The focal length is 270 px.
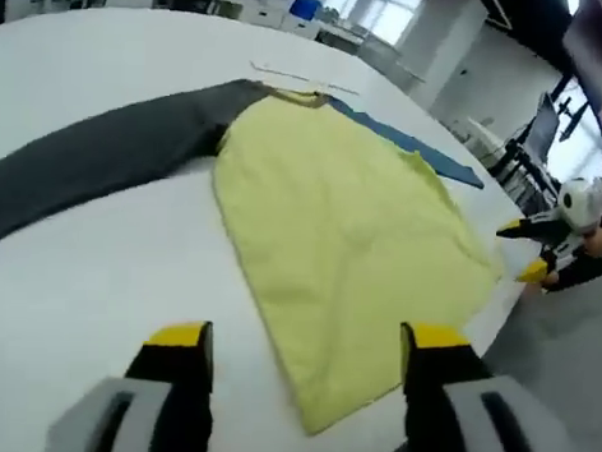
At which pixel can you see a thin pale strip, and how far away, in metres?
[304,78], 0.528 metres

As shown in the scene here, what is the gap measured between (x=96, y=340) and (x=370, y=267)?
0.718ft

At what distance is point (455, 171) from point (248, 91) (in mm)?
475

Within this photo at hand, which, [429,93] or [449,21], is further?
[429,93]

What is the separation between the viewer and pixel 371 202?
299 mm

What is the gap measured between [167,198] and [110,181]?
0.05 m

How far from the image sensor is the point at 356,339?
0.18 metres

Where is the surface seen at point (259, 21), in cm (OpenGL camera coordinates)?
(-37.5, 179.8, -185.4)

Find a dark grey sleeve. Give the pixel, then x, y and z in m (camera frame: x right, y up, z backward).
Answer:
(74, 167), at (-0.196, 0.046, -0.167)

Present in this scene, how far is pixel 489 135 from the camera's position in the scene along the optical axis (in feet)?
6.45

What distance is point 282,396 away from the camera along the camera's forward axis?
137mm

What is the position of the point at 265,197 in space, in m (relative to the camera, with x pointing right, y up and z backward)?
(-0.031, 0.025, -0.237)

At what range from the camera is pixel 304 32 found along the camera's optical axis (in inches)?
82.84

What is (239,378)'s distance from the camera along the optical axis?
13.5 centimetres

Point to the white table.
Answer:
(51, 294)

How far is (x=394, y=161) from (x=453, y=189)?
0.521ft

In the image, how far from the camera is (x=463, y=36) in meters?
3.13

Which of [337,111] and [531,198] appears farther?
[531,198]

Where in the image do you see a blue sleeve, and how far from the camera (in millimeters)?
(406, 142), 504 millimeters

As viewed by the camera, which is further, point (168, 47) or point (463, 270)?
point (168, 47)

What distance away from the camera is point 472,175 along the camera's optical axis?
57.7cm
